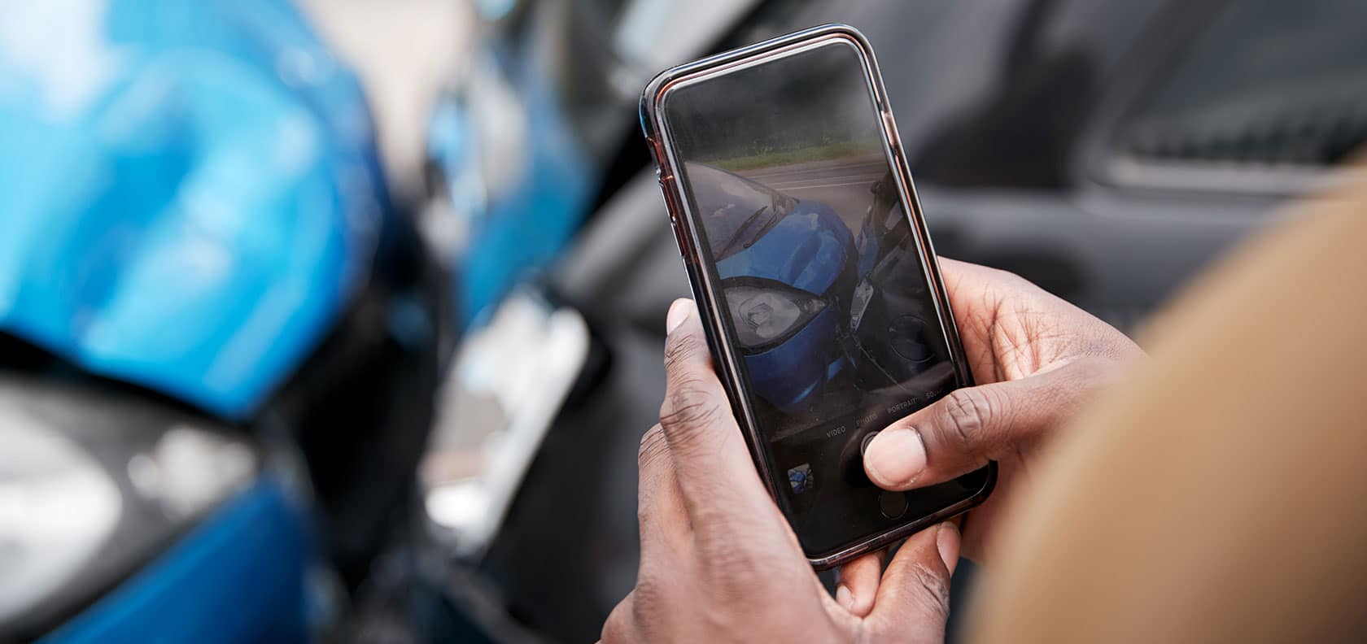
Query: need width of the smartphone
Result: 2.5 inches
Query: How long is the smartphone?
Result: 5.5 inches
